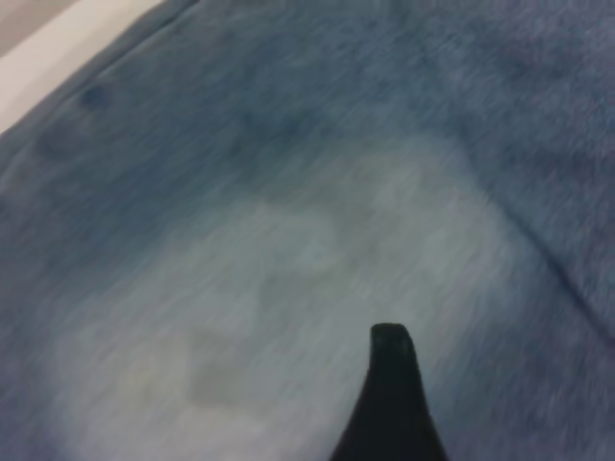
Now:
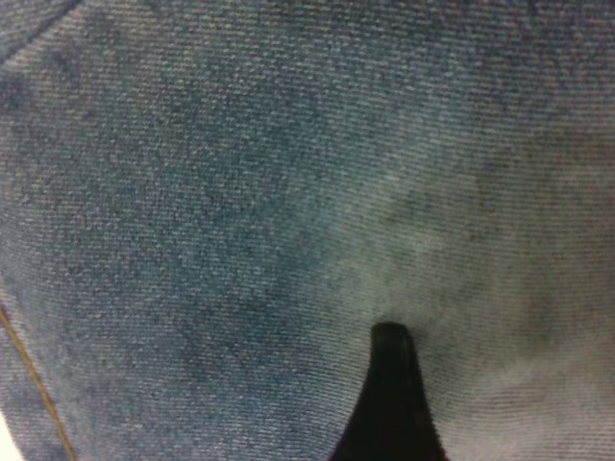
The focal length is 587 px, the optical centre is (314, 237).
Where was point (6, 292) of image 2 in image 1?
out of view
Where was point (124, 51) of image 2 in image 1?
out of view
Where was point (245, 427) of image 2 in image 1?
out of view
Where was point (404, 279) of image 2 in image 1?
[134, 412]
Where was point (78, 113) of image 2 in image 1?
out of view
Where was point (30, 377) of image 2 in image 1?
out of view
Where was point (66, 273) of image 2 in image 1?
out of view
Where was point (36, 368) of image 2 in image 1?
out of view
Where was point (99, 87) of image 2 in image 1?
out of view
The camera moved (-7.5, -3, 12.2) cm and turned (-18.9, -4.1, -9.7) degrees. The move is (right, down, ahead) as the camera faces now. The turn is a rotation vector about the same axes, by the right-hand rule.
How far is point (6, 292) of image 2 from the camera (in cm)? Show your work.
In image 1: out of view, so can't triangulate
Estimated depth ~ 13.4 cm
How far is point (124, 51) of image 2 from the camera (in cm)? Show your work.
In image 1: out of view, so can't triangulate
Estimated depth ~ 11.5 cm
